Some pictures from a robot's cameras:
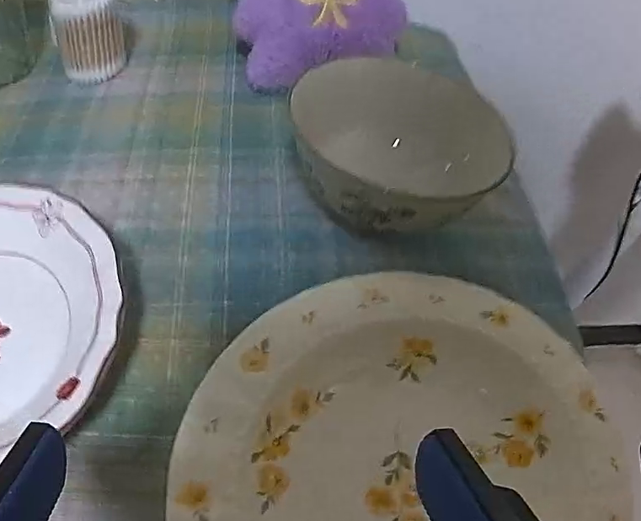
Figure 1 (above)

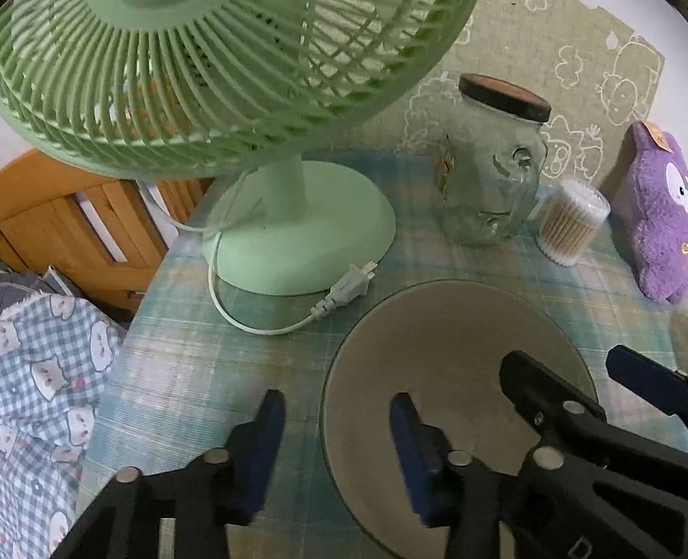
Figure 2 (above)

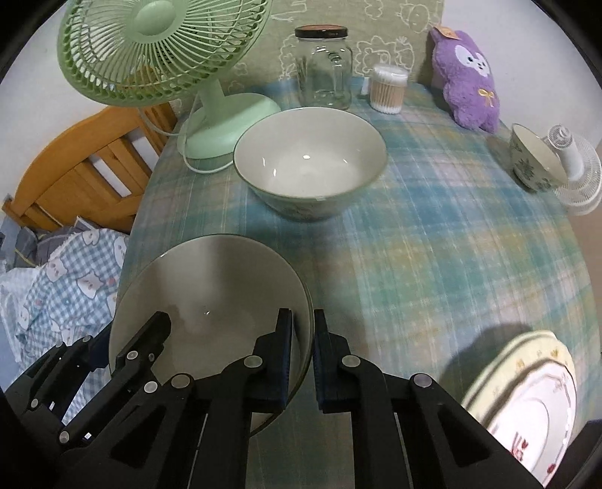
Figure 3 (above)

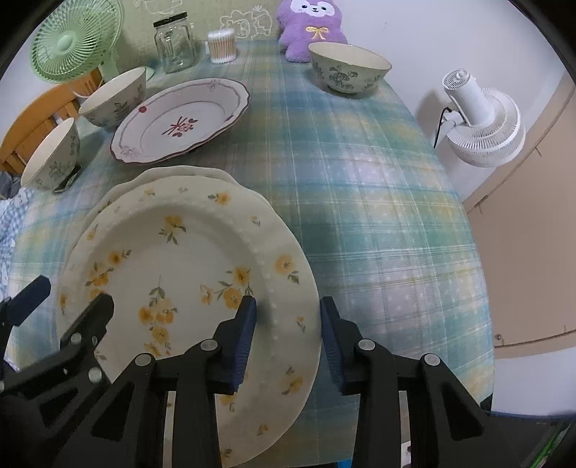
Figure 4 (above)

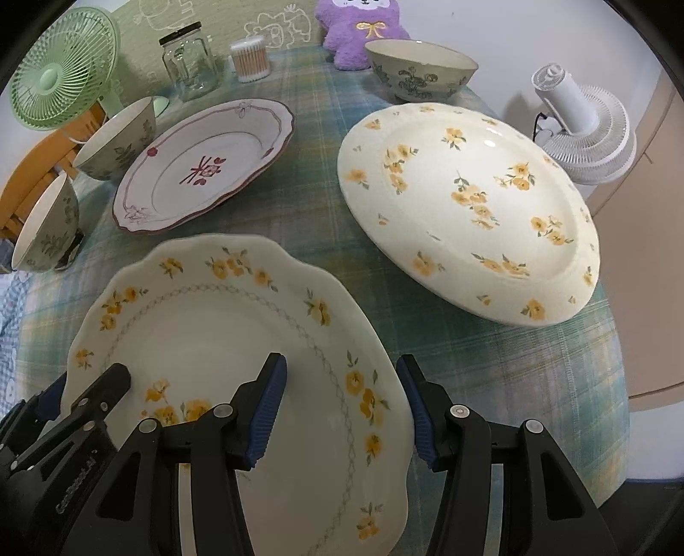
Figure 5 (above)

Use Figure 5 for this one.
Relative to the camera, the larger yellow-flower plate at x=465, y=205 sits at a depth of 16.8 cm.
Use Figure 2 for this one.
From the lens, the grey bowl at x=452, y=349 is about 13.9 cm away.
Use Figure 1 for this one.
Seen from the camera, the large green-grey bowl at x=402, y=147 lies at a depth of 31.0 cm.
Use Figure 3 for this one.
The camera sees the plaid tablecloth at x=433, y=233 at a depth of 20.3 cm.
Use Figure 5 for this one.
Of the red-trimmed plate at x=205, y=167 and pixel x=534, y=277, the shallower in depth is pixel x=534, y=277.
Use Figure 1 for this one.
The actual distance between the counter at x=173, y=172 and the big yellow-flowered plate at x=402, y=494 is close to 23.3 cm.
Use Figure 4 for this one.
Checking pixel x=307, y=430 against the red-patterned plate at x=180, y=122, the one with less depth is pixel x=307, y=430.
